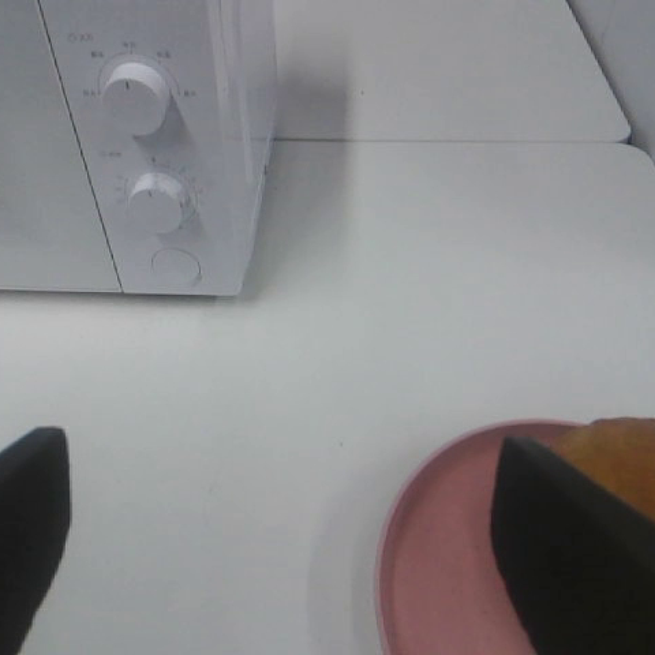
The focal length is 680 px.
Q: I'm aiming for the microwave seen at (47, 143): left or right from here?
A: Left, judging by the image.
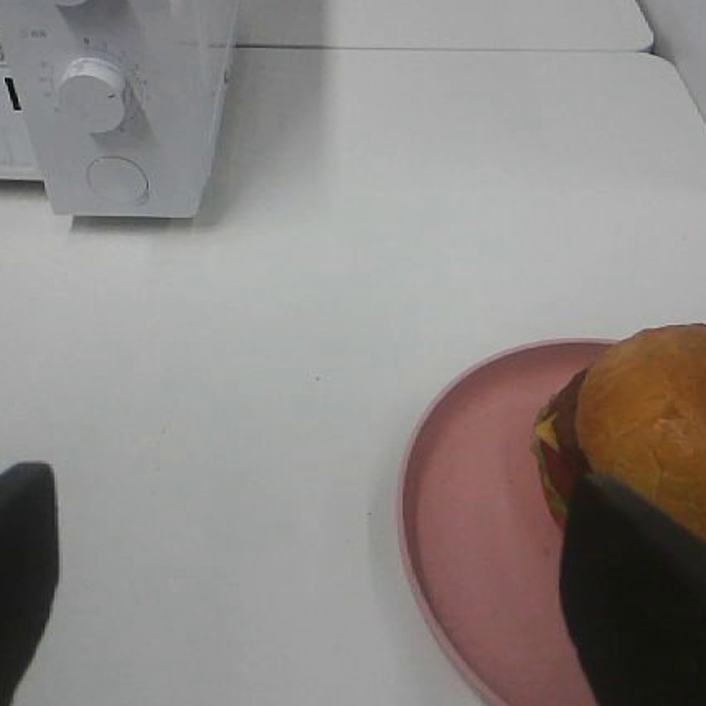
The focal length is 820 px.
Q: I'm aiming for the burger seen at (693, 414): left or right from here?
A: Right, judging by the image.
